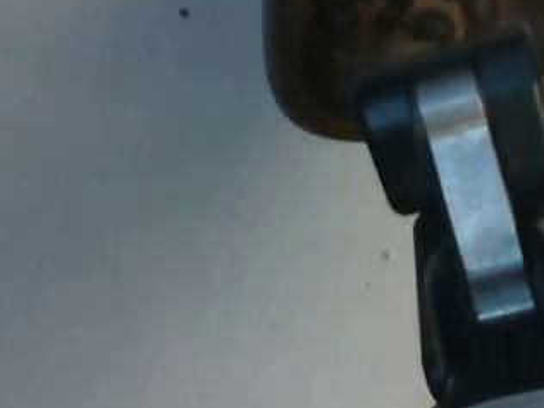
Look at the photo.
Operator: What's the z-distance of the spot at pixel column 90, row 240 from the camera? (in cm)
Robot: approximately 35.0 centimetres
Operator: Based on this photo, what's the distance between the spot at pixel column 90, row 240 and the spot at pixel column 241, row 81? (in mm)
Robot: approximately 75 millimetres
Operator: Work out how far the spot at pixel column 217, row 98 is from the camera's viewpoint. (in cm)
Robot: approximately 32.7 centimetres
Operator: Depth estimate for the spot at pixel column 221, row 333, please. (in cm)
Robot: approximately 37.2 centimetres
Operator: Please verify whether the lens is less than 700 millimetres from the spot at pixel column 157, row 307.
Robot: yes
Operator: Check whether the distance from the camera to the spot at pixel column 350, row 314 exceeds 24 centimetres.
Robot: yes
